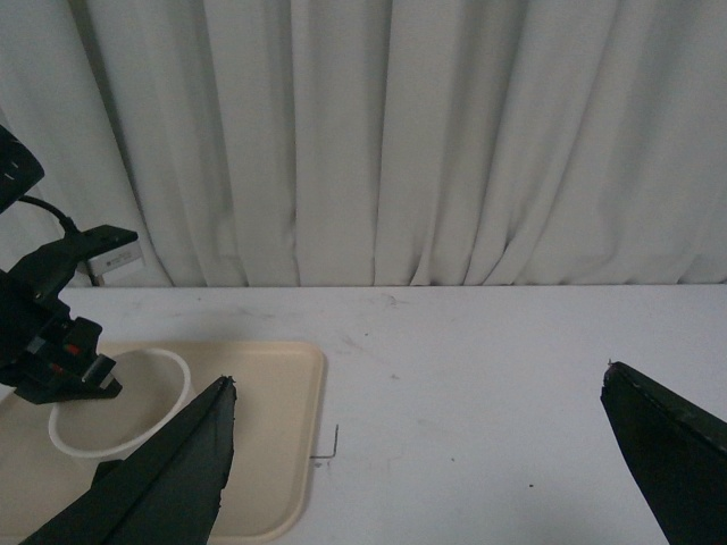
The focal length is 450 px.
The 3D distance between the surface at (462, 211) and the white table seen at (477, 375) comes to 19.9 cm.
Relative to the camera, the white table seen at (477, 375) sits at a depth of 47.4 cm.
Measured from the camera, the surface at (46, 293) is 28.3 cm away.
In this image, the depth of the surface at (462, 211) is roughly 55.1 cm.
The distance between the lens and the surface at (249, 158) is 49.2 cm.
